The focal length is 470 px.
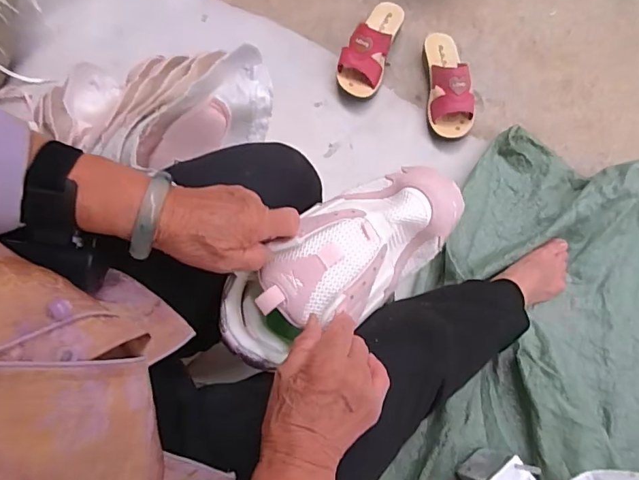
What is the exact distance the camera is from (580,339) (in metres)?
0.73

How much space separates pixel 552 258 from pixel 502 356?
0.18 m

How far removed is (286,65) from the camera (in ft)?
3.04

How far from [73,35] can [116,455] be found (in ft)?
3.23

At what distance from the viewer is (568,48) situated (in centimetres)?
92.7

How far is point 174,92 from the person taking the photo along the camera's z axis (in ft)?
1.70

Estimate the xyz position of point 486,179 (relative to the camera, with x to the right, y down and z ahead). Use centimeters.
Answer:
(29.7, -10.7, 81.0)

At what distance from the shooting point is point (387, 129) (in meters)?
0.85

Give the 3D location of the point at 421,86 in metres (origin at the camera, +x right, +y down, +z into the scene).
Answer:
(0.204, -0.302, 0.915)

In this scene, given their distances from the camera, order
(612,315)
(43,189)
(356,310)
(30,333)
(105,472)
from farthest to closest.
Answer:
(612,315)
(356,310)
(43,189)
(105,472)
(30,333)

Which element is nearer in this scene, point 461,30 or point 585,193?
point 585,193

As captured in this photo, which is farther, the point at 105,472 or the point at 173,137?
the point at 173,137

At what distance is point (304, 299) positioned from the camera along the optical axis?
0.39 metres

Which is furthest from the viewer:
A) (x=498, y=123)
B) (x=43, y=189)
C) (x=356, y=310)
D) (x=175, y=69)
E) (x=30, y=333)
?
(x=498, y=123)

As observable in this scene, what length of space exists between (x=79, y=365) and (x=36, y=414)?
1.04 inches

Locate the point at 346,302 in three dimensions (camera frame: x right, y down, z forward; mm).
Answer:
(23, 53, 390)

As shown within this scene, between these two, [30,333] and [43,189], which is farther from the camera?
[43,189]

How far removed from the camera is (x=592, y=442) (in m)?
0.63

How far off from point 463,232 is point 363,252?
39.6 centimetres

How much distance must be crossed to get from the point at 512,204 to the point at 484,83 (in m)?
0.27

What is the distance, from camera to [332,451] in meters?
0.31

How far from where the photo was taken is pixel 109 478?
0.25 m

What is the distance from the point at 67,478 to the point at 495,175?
0.77m
